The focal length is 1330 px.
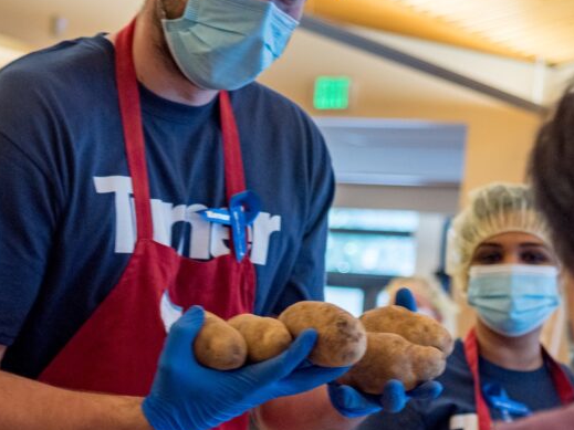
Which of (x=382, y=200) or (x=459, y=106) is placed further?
(x=382, y=200)

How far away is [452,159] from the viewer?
11176 mm

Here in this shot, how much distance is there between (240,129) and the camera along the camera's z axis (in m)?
1.89

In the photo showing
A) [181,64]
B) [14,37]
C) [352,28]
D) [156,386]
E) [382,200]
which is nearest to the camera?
[156,386]

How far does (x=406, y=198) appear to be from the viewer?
41.2 feet

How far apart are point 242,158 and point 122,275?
29 cm

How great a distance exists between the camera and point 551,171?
110 centimetres

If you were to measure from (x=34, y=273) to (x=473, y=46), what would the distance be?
6972 mm

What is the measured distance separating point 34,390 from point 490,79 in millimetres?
7203

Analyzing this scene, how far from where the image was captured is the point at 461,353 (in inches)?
111

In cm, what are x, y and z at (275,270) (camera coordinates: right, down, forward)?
(-2, 8, 188)

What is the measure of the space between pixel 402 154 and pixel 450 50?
9.02 ft

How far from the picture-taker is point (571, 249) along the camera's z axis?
1.09m

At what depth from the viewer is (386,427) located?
253 cm

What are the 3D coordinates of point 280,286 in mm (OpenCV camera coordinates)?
(-9, 103, 1919)

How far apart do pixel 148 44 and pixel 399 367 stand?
0.56m

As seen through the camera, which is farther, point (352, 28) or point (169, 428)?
point (352, 28)

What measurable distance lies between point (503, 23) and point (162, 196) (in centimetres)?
630

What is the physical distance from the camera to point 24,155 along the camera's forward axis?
1.59 meters

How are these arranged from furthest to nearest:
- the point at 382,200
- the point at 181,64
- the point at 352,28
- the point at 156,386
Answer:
the point at 382,200 → the point at 352,28 → the point at 181,64 → the point at 156,386

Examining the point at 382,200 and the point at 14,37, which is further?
the point at 382,200

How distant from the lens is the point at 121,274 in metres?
1.66

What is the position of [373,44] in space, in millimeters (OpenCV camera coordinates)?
(394, -779, 6074)
